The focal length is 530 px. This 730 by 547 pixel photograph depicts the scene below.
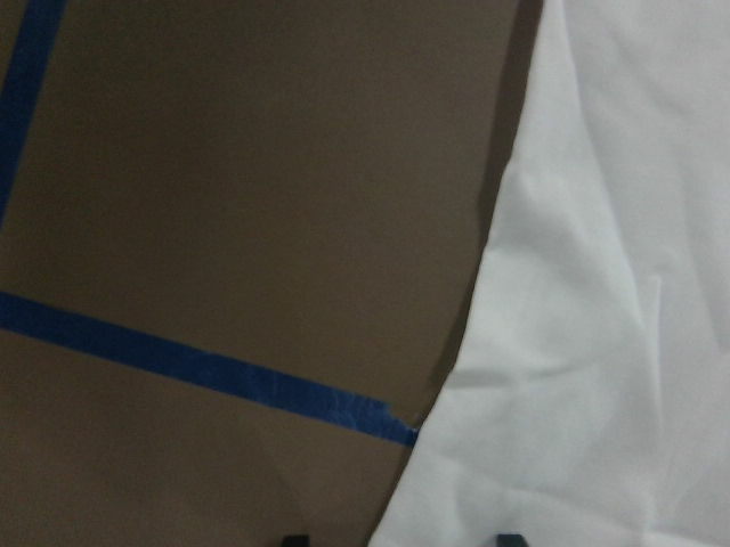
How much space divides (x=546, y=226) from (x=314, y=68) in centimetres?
8.1

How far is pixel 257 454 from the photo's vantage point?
0.500ft

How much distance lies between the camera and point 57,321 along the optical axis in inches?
5.91

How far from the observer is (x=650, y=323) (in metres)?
0.16

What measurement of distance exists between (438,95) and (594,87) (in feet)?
0.15

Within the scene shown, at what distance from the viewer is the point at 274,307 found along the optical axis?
0.15 meters

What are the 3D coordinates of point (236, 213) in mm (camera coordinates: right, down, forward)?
(-37, -18, 153)

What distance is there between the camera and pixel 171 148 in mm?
150

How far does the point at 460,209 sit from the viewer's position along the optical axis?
155 mm

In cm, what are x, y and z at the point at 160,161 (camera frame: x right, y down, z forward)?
(-5.8, -3.3, 15.0)

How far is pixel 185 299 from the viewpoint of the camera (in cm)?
15.2

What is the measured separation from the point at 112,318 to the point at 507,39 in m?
0.14

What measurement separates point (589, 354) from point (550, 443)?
0.03 m

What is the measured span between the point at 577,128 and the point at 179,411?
142 mm

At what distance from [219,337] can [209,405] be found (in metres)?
0.02

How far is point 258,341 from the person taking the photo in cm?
15.3

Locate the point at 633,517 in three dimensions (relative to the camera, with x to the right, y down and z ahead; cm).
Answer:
(8.1, 7.3, 15.9)

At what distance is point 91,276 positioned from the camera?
0.493 feet
